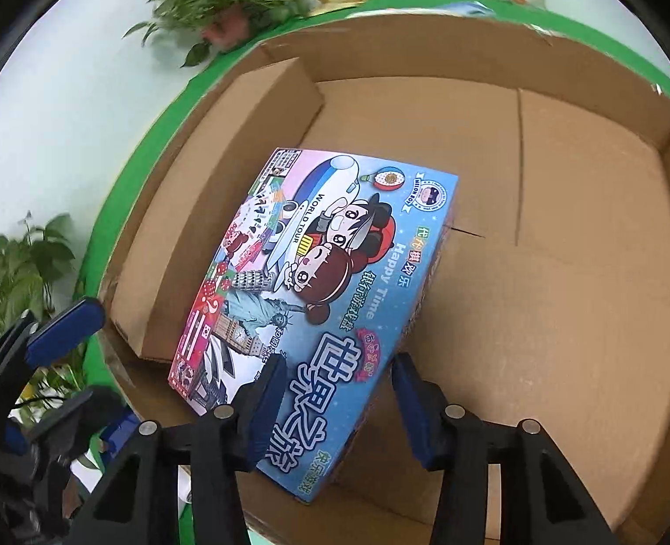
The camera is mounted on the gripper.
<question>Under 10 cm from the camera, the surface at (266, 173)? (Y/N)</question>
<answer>N.</answer>
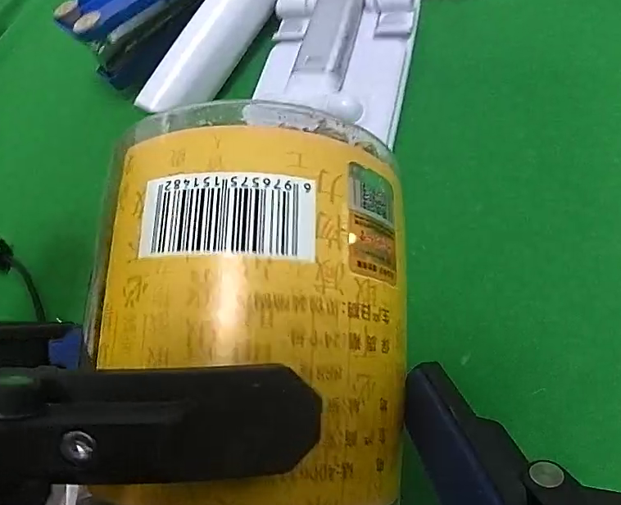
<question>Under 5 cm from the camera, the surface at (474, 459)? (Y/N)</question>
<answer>N.</answer>
